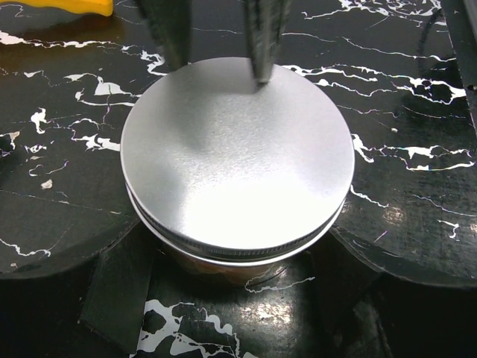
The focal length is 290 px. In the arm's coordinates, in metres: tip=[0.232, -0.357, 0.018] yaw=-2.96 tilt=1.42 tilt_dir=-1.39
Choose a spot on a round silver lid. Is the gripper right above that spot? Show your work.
Round silver lid: pixel (237, 167)
Going straight down, the gripper lands at: (235, 219)
Error right in the image ≈ 0.002 m
Error up in the image ≈ -0.008 m (as if seen from straight overhead; perspective puts the point's pixel above the landing spot)
Image right, in the arm's axes = (cos(yaw), sin(yaw)) = (cos(-2.96), sin(-2.96)) = (-0.984, -0.181)
Image up, in the arm's axes = (-sin(yaw), cos(yaw)) = (0.181, -0.984)
Move = error right * image right + error up * image up = 0.002 * (-0.984, -0.181) + (-0.008) * (0.181, -0.984) = (-0.003, 0.008) m
New position = tip + move = (0.232, -0.357) + (-0.003, 0.008) = (0.229, -0.349) m
Length of the move = sqrt((-0.003)^2 + 0.008^2) = 0.009 m
Lined up (within 0.02 m)? 0.009 < 0.02, so yes
